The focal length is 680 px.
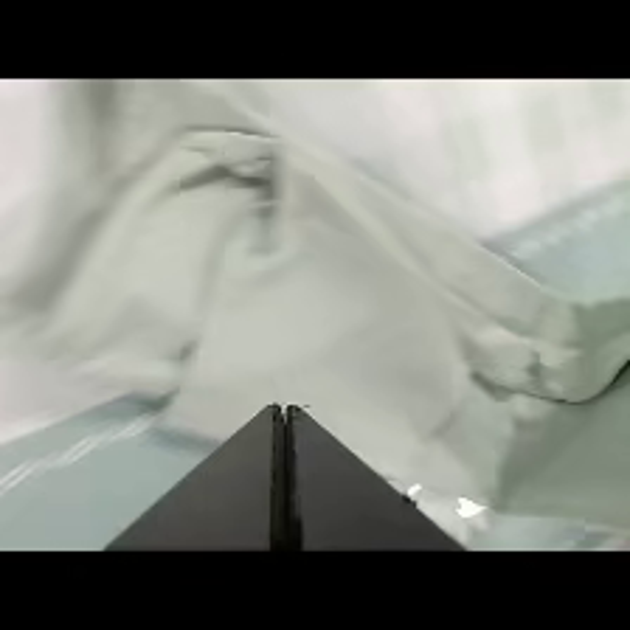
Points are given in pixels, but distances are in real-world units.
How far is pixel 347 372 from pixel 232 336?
8.2 centimetres

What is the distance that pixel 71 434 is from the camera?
0.348 meters

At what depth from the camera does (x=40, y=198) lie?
0.330m

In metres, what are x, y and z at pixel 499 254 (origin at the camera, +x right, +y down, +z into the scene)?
(0.144, -0.050, 0.473)

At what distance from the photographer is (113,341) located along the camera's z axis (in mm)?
355

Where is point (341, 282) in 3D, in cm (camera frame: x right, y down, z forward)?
(3.0, -2.7, 42.0)

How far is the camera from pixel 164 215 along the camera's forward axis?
36.2cm

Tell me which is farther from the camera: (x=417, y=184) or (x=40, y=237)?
(x=417, y=184)

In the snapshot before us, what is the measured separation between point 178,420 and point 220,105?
0.175 m

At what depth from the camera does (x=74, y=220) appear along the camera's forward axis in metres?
0.339

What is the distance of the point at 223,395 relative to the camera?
1.268 feet

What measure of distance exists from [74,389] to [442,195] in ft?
0.878

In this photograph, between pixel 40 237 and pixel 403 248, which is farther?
pixel 403 248

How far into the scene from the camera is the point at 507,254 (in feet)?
1.559

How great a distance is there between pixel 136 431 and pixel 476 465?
0.249m

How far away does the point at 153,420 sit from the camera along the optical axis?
0.368m

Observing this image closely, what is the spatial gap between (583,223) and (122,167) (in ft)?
1.092

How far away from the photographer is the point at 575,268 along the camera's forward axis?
49.1cm

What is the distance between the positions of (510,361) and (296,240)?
0.182 meters

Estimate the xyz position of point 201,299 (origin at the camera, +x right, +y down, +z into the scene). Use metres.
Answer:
(-0.051, -0.015, 0.376)
